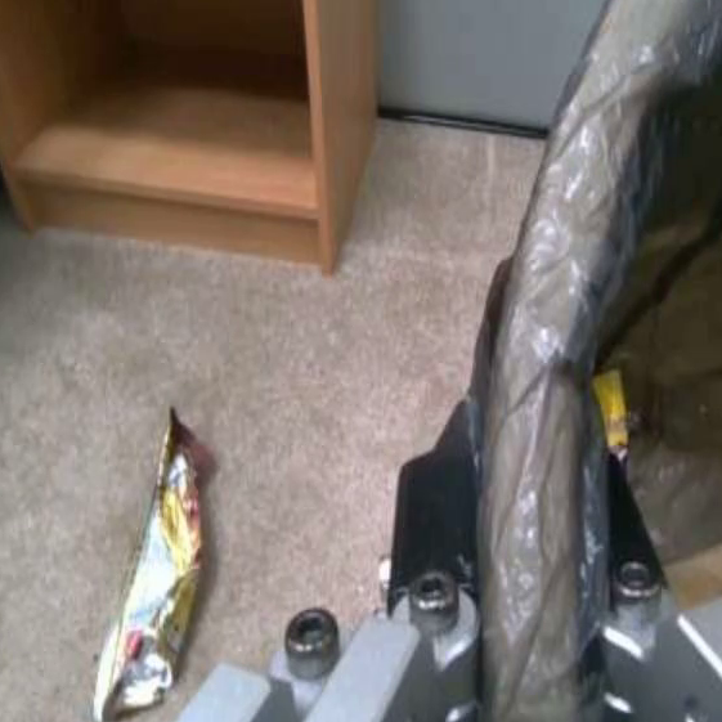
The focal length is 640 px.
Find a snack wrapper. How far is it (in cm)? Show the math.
Position in the image: (152, 556)
Edge pixels: (133, 565), (200, 584)
Span in the image = √((200 - 133)² + (584 - 565)²) = 70 px
True span ≈ 6.0 cm
Depth = focal length · true span / span in the image = 640 · 6.0 / 70 = 54.9 cm
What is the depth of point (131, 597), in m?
0.522
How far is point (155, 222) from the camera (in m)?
0.803
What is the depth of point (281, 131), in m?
0.855
